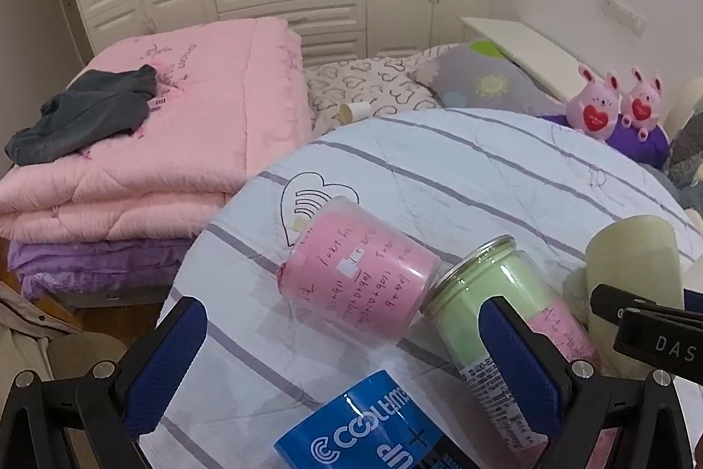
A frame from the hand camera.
Work out how far the dark garment located at (102,104) is from the camera's viewpoint. (Unit: inches) Reply in plain English.
Answer: Close to 23.7 in.
Depth of the blue-and-black CoolTowel can located at (369,454) from the viewer? (Unit: inches) Reply in plain English.
Answer: Maybe 3.7 in.
what is distance between the dark garment located at (102,104) and the pink quilt located at (230,107)
(Unit: inches) Reply in plain English.
Answer: That's roughly 12.8 in.
the small pink container located at (352,268), width
(Unit: inches) Reply in plain English.
Answer: Around 2.7 in across.
